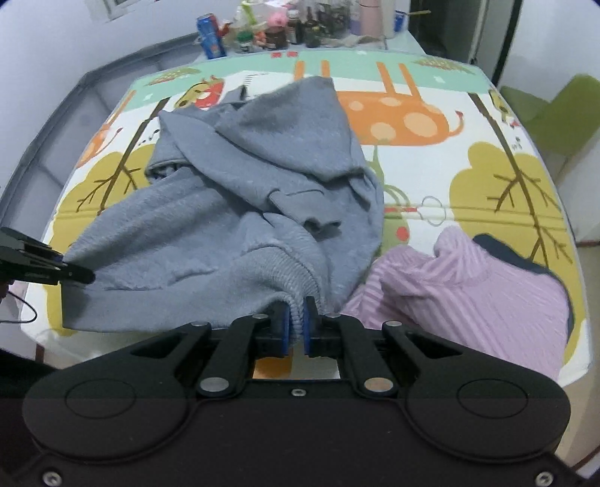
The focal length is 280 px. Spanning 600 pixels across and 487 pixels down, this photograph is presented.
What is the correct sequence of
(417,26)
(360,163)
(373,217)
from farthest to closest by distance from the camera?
(417,26), (360,163), (373,217)

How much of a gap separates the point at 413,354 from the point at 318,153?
39.3cm

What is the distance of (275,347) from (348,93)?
0.63 metres

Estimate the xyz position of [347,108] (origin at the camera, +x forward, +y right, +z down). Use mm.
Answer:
(552, 105, -255)

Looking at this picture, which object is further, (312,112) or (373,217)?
(312,112)

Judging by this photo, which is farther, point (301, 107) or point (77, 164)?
point (77, 164)

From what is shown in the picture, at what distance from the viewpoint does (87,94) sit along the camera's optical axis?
4.896ft

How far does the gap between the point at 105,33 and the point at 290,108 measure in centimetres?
190.9

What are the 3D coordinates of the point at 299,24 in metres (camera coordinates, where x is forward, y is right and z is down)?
(0.725, 0.006, -0.655)

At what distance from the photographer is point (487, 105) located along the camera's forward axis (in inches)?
21.76

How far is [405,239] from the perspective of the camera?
1.283 ft

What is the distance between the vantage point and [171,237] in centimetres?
36.4

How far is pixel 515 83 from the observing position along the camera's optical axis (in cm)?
128.7

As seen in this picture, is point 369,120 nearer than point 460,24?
Yes

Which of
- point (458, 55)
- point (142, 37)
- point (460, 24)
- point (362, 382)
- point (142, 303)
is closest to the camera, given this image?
point (362, 382)

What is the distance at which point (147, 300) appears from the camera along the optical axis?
263mm

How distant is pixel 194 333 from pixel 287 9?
1005 millimetres

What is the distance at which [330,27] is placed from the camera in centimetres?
73.4

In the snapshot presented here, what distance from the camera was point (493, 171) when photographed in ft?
1.44

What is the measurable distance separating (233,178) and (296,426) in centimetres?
37.7

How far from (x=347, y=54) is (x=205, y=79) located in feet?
1.40

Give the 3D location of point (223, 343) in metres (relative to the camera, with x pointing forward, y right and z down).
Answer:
(0.072, -0.021, 0.032)

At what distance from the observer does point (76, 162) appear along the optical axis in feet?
4.97
